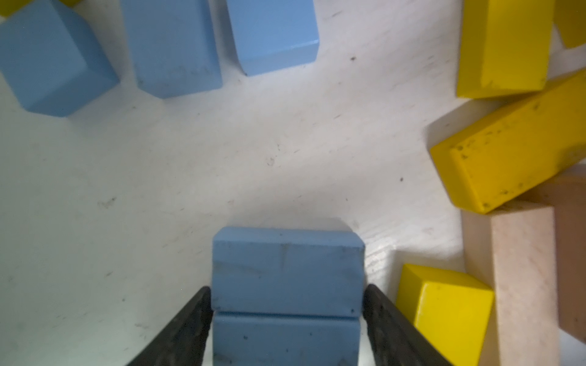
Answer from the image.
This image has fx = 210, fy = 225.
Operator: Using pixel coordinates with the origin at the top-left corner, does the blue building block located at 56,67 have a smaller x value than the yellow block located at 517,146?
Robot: Yes
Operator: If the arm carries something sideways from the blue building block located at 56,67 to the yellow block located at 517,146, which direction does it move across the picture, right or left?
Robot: Right
